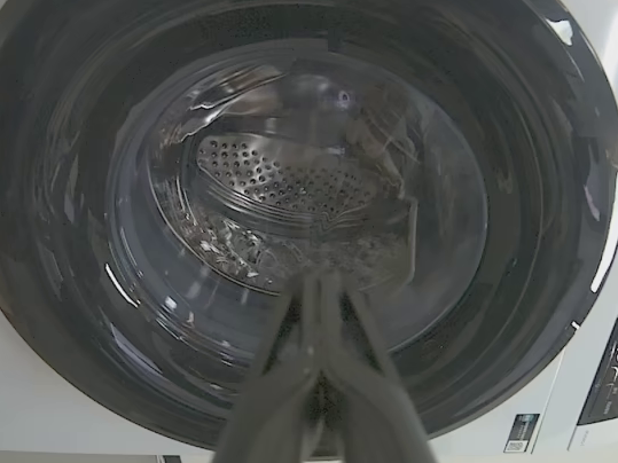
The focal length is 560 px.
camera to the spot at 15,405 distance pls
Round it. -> 0.58 m
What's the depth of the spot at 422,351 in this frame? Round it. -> 0.48 m
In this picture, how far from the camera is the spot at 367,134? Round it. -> 0.41 m
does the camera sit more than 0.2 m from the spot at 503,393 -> yes
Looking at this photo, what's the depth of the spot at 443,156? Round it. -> 0.40 m
